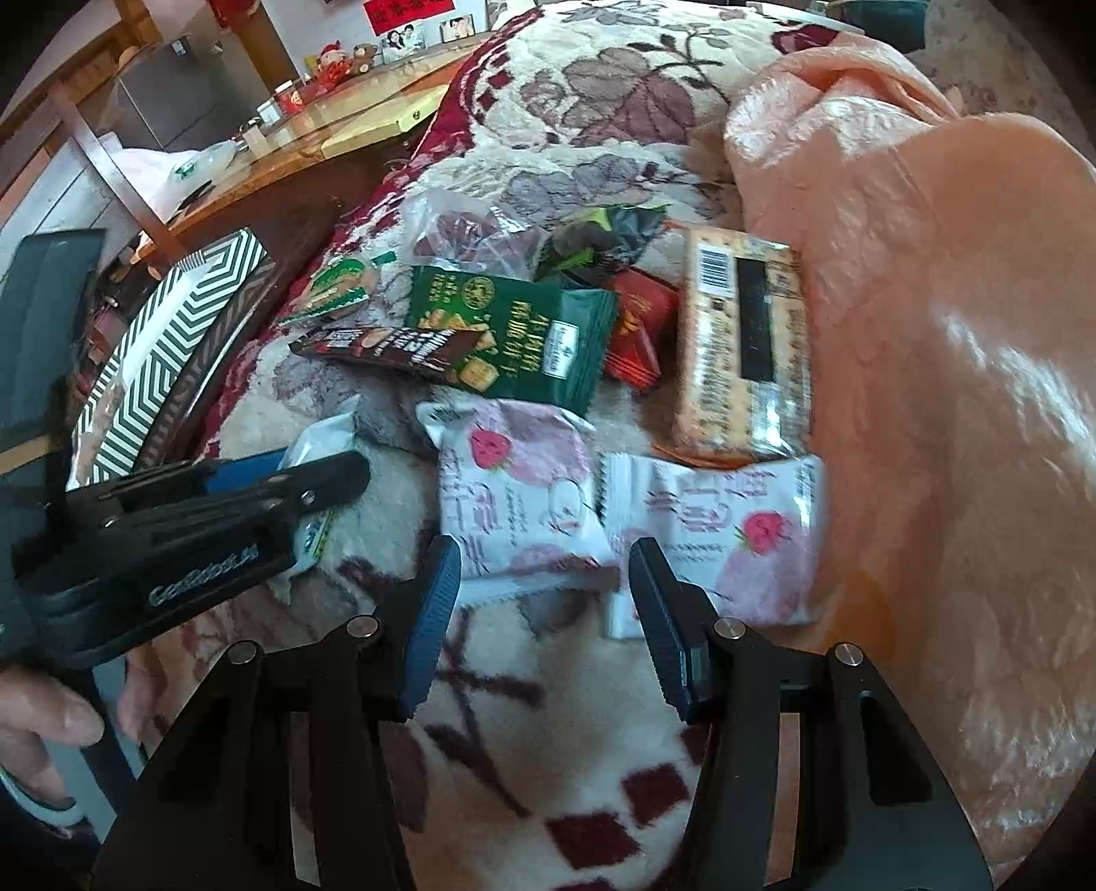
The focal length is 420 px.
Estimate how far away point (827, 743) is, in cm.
4.7
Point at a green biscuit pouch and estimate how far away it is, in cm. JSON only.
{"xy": [542, 345], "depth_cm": 15.5}
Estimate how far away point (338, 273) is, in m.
0.21
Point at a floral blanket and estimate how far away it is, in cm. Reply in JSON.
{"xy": [546, 765], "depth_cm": 11.7}
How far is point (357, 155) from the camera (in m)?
0.48
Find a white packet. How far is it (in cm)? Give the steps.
Location: (515, 474)
Opposite edges: (500, 400), (535, 590)
Size in the image = √((535 − 500)² + (590 − 400)²) = 193 px
Real size ≈ 6.6 cm
Depth = focal length × real size ÷ size in the image = 420 × 6.6 ÷ 193 = 14.4 cm
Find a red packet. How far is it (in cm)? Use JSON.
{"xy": [649, 304], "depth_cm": 15.8}
